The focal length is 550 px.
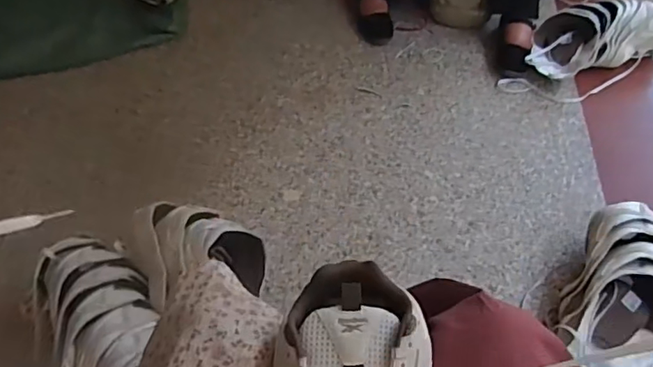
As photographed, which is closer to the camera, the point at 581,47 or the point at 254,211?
the point at 254,211

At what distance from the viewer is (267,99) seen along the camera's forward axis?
1341mm

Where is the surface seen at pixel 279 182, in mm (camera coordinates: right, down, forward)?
(-94, -2, 1165)

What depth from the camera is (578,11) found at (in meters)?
1.350

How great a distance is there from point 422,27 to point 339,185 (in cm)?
61.3

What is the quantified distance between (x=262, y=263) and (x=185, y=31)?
33.37 inches

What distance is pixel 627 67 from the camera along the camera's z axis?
52.66 inches

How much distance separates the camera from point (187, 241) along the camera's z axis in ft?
2.991

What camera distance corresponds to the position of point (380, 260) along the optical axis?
1.022 meters

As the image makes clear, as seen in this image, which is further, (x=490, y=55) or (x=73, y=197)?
(x=490, y=55)

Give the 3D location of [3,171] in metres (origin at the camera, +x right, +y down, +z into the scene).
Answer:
(-0.666, -0.023, 1.238)

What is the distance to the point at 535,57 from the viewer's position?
1343 mm

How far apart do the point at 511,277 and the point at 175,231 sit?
58.7 centimetres

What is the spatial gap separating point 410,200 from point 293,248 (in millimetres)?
254

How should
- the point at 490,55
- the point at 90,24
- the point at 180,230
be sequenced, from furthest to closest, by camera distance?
the point at 90,24 → the point at 490,55 → the point at 180,230

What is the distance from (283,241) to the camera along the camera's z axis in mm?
1058

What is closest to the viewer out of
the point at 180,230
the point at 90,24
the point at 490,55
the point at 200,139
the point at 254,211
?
the point at 180,230

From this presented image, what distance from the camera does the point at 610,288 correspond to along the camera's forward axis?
0.868 metres

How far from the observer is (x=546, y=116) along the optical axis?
125.3 centimetres

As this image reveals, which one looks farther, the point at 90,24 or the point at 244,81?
the point at 90,24

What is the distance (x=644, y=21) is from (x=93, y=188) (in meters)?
1.328

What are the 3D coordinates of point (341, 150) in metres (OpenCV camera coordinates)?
(0.036, -0.072, 1.214)

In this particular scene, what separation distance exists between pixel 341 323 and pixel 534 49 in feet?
3.836
